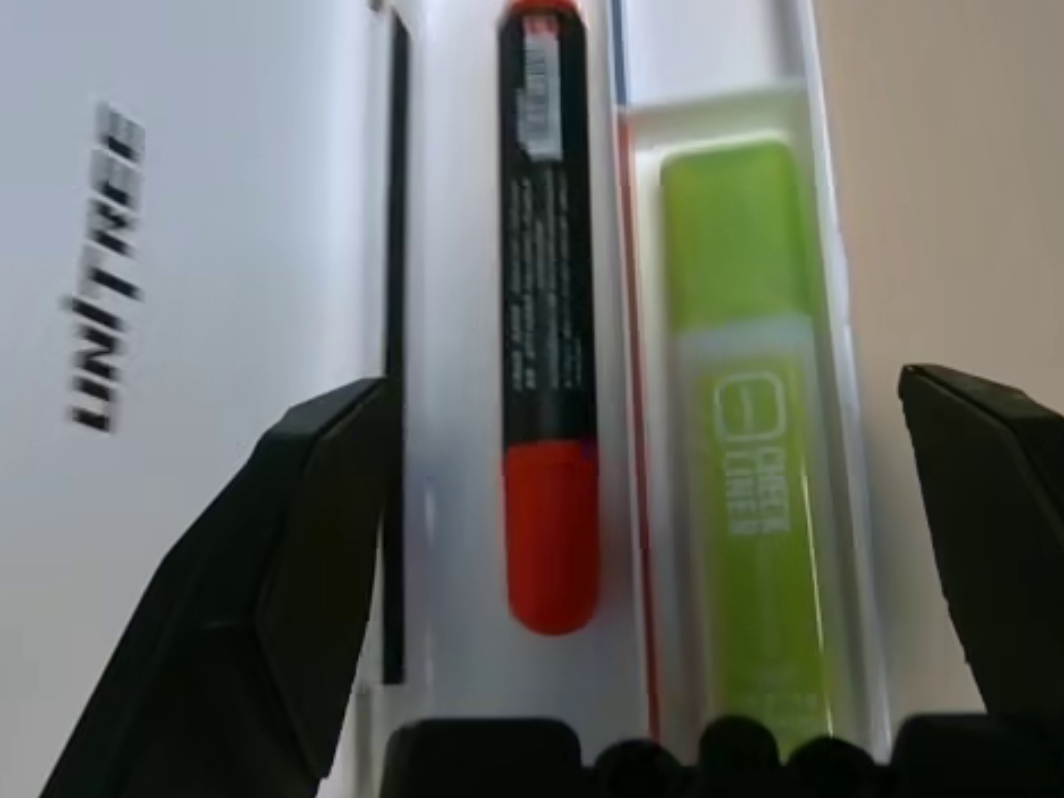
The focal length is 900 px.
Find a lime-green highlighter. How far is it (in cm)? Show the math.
Location: (745, 309)
Edges: (681, 451), (822, 444)
Size in the image = sqrt((822 - 681)^2 + (451 - 444)^2) = 141 px
Physical size ≈ 2.4 cm
Distance = focal length * physical size / size in the image = 900 * 2.4 / 141 = 15.3 cm
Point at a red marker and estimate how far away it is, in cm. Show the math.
Location: (547, 332)
Edges: (502, 312), (590, 310)
Size in the image = sqrt((590 - 502)^2 + (312 - 310)^2) = 88 px
Physical size ≈ 1.6 cm
Distance = focal length * physical size / size in the image = 900 * 1.6 / 88 = 16.4 cm
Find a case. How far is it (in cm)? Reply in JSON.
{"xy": [175, 168], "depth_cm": 15.2}
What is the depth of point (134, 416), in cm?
13.9
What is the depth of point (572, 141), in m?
0.171
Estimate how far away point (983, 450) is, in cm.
10.0
